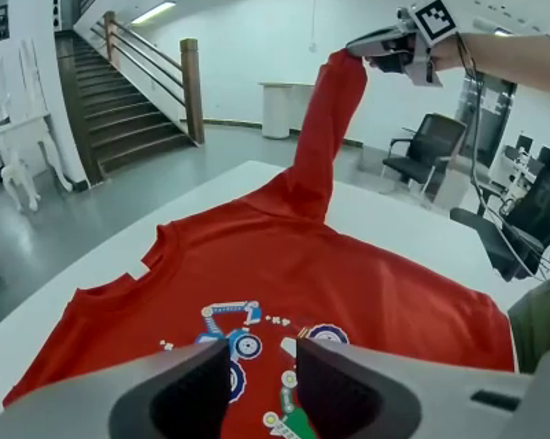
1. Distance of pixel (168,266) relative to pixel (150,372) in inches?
7.4 inches
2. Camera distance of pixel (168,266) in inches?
9.0 inches
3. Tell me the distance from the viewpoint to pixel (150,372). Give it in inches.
2.3 inches
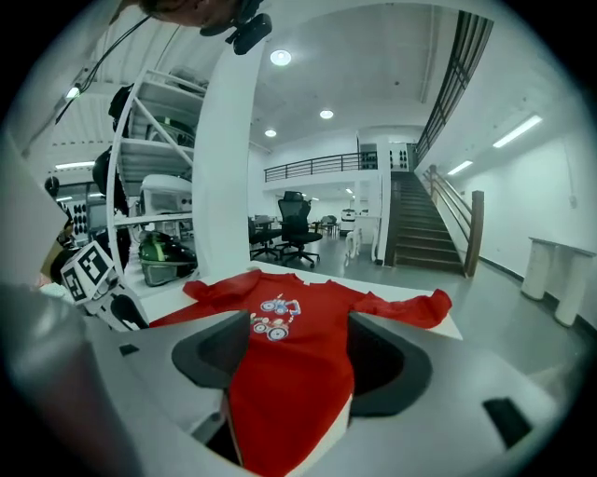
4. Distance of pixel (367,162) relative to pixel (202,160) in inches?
236.9 inches
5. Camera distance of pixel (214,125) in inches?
21.3 inches
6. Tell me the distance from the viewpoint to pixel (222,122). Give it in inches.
22.4 inches
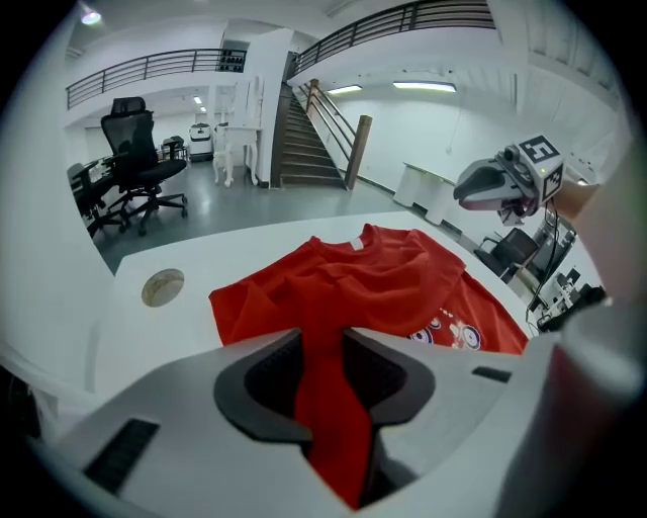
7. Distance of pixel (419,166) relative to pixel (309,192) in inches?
92.9 inches
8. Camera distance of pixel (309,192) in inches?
82.3 inches
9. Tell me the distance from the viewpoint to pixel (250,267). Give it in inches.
7.3 inches
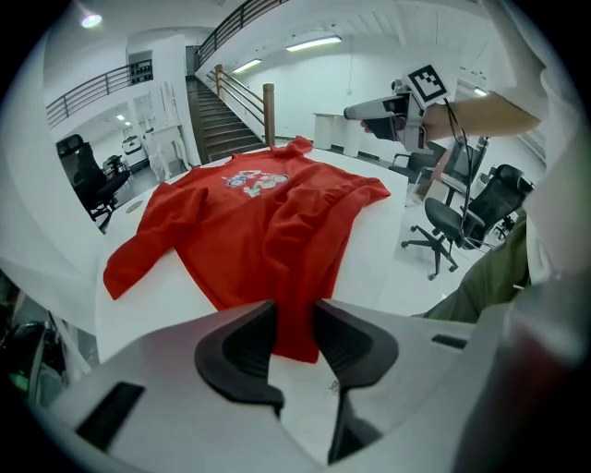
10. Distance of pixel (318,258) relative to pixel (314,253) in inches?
0.3 inches
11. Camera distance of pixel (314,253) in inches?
5.5 inches
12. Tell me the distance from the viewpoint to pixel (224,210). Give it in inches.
8.5 inches
